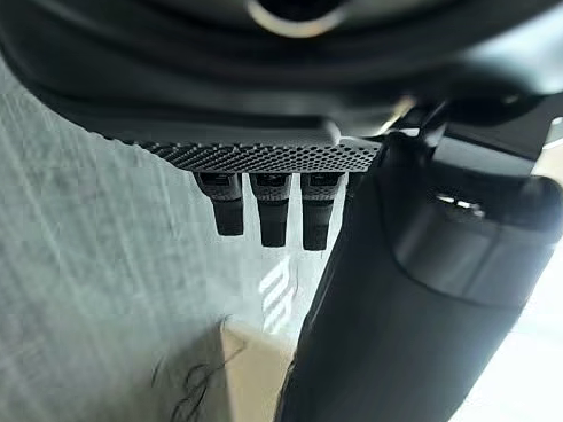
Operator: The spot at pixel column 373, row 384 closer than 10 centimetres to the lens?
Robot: yep
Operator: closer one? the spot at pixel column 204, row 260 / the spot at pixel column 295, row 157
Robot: Looking at the spot at pixel column 204, row 260 and the spot at pixel column 295, row 157, the camera sits closer to the spot at pixel column 295, row 157.
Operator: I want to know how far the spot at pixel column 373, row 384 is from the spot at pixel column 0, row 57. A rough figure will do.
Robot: distance from the spot at pixel column 373, row 384 to the spot at pixel column 0, row 57 is roughly 76 centimetres
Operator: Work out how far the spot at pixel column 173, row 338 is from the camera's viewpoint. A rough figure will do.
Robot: The spot at pixel column 173, row 338 is at a depth of 111 centimetres.
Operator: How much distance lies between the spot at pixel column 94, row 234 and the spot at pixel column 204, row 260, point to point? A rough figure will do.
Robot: As the crow flies, the spot at pixel column 94, row 234 to the spot at pixel column 204, row 260 is 42 centimetres.
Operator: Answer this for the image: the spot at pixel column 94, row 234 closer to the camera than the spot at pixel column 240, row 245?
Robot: yep
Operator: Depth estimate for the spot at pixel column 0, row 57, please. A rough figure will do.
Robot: The camera is separated from the spot at pixel column 0, row 57 by 59 centimetres.
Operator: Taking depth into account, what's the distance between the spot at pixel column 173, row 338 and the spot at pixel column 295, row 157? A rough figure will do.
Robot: Between the spot at pixel column 173, row 338 and the spot at pixel column 295, row 157, the distance is 115 centimetres.
